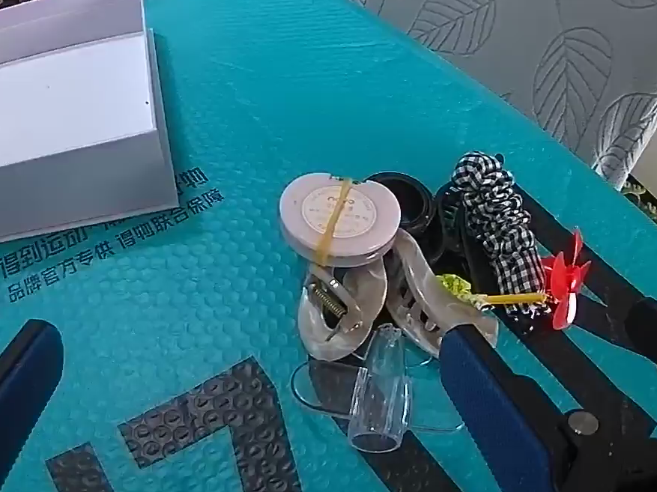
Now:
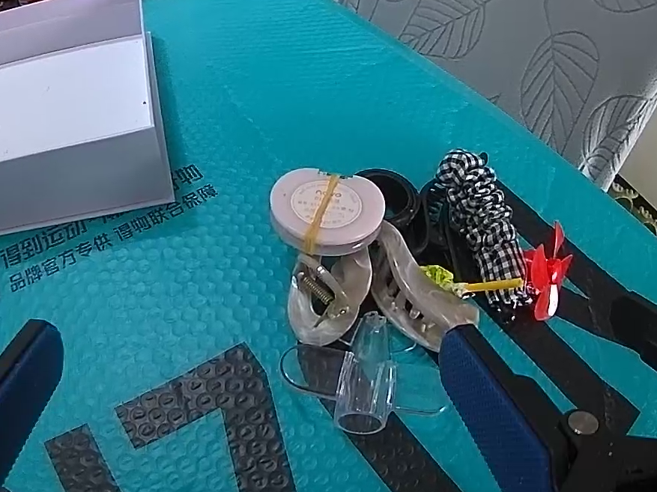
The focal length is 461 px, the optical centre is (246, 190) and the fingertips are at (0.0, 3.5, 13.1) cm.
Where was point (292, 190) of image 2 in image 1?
[303, 197]
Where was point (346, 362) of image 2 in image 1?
[360, 378]
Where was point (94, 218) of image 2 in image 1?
[95, 224]
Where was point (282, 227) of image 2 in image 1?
[292, 236]
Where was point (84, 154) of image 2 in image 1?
[85, 159]
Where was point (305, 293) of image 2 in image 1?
[316, 305]
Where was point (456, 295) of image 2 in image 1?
[475, 307]
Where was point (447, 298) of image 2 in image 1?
[466, 310]
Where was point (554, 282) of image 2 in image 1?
[573, 290]
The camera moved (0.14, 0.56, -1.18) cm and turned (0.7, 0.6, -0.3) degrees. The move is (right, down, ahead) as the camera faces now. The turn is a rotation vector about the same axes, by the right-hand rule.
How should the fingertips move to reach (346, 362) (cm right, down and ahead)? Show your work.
Same point in image 1: (360, 378)
Lens distortion: too large to triangulate
Estimated depth ≈ 18.9 cm
Right of the camera ≈ 4.4 cm
Down from the camera ≈ 7.5 cm
Offset = (right, down, depth) − fingertips = (4.4, 7.5, 18.9) − (0.0, 3.5, 13.1) = (4.4, 4.0, 5.8) cm
Between the fingers? no
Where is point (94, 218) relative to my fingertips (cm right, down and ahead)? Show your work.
Same point in image 1: (95, 224)
Lens distortion: small
With the camera's turn undone = (95, 224) rotated by (-0.7, -0.6, 0.3) degrees = (89, 229)
Shift in y = 229 − 218 = 11 px
Pixels from centre = 229 − 190 = 39 px
Depth = (focal length × move down − pixels from centre × move ahead) / shift = (461 × 0.56 − 39 × (-1.18)) / 11 = (258.16 − (-46.02)) / 11 = 304.18 / 11 = 27.7 cm
Right of the camera ≈ -9.5 cm
Down from the camera ≈ 1.7 cm
Offset = (right, down, depth) − fingertips = (-9.5, 1.7, 27.7) − (0.0, 3.5, 13.1) = (-9.5, -1.8, 14.6) cm
Between the fingers? no
